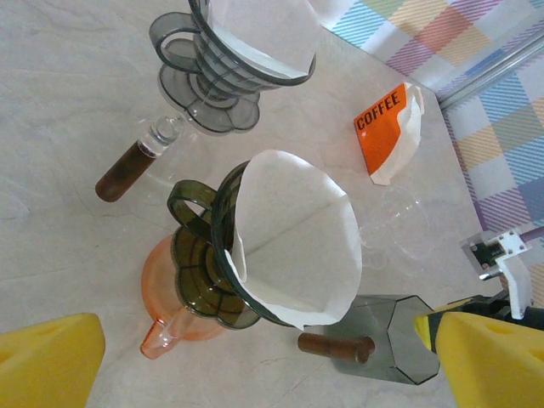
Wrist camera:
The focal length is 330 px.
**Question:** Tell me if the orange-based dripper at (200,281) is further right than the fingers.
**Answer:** no

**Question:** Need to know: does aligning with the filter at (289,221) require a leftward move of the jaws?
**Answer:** no

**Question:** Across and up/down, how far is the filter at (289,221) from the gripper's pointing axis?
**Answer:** right: 1.6 centimeters; down: 4.4 centimeters

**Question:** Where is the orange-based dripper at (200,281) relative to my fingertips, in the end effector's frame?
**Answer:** left: 4.8 centimeters; down: 8.1 centimeters; forward: 12.2 centimeters

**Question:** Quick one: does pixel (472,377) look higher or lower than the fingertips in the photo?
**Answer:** lower

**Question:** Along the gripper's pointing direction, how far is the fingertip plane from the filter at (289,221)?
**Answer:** roughly 14.4 centimeters

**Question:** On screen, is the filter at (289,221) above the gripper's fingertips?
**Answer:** yes

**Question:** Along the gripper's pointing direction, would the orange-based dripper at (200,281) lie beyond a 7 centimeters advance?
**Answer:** yes

